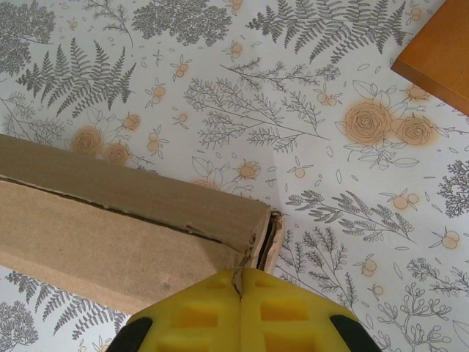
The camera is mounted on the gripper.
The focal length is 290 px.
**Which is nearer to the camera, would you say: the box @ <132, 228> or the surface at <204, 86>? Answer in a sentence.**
Pretty sure it's the box @ <132, 228>.

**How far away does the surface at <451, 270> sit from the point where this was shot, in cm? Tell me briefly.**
About 22.9 cm.

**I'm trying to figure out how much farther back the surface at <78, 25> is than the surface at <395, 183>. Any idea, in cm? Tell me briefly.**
9.9 cm more distance.

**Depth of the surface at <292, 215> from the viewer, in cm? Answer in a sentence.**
It's about 26.0 cm away.

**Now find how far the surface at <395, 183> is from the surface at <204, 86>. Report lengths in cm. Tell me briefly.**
About 20.7 cm.

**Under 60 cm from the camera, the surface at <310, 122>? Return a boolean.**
true

